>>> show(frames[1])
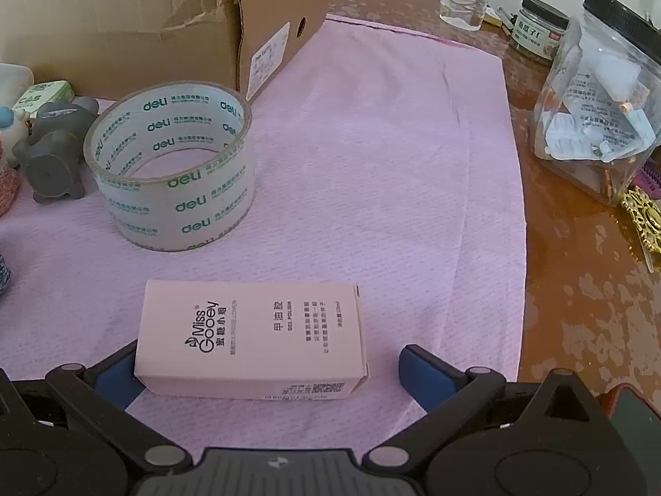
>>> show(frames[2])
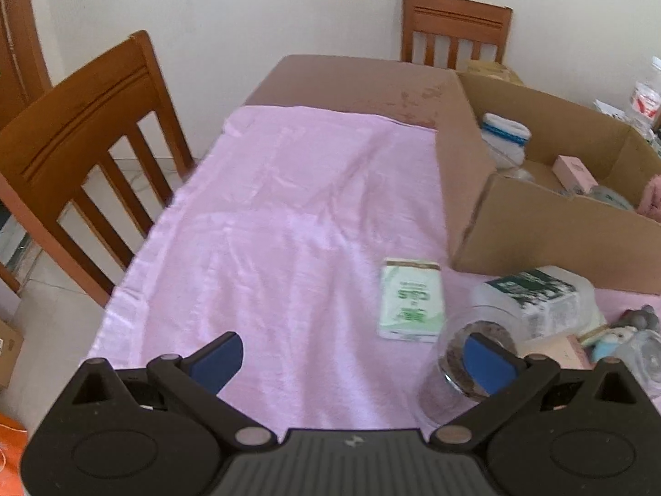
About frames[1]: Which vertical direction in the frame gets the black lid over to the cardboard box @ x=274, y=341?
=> Down.
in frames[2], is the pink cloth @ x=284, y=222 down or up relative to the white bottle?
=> Up.
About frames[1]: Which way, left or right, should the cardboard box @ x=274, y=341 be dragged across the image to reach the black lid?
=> Right.
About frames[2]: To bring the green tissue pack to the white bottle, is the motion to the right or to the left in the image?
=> Right.
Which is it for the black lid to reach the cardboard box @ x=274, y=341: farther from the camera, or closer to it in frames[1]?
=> Closer.
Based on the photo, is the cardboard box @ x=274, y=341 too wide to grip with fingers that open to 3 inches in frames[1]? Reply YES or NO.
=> NO.
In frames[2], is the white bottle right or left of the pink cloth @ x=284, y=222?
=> Right.
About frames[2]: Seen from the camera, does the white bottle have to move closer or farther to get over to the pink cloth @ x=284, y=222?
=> Farther.
